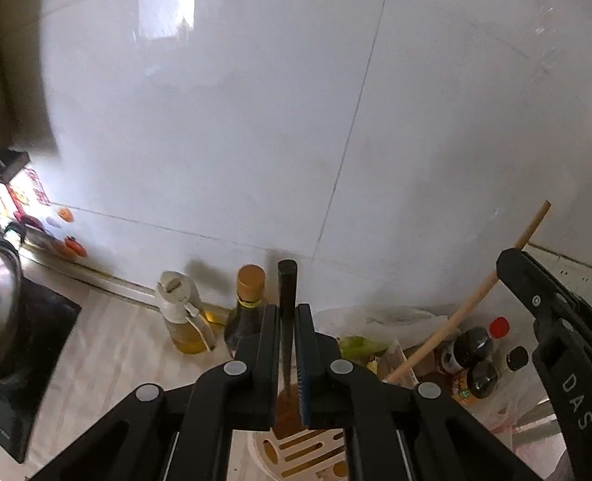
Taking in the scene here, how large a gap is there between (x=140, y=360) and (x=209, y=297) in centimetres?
17.5

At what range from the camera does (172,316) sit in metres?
0.340

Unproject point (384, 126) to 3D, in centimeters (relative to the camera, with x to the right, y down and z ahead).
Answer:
(7.1, -9.0, 20.3)

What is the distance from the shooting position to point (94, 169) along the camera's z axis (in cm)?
26.7

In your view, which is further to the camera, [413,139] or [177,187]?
[177,187]

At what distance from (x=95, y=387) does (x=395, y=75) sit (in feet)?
1.912

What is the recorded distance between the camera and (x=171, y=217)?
312 millimetres

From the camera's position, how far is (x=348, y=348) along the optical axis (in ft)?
1.187

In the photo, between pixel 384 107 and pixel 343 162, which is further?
pixel 343 162

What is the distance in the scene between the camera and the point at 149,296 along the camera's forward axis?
0.453 metres

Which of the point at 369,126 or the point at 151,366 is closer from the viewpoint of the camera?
the point at 369,126

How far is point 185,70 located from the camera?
0.183m

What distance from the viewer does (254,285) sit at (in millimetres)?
294

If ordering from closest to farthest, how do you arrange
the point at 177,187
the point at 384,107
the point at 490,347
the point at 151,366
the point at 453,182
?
the point at 384,107 < the point at 453,182 < the point at 177,187 < the point at 490,347 < the point at 151,366

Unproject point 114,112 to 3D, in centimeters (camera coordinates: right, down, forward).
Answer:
(-17.5, -12.5, 21.2)

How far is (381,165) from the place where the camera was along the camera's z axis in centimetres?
22.9

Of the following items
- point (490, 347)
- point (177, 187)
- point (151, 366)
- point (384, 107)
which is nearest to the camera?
point (384, 107)

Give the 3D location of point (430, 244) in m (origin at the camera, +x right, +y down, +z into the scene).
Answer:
(0.149, 0.005, 0.288)

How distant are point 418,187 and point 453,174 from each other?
36 millimetres

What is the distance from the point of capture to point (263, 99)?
199 mm

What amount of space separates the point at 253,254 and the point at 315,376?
27.5cm

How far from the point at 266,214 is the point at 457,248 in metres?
0.219

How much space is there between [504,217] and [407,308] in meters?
0.197
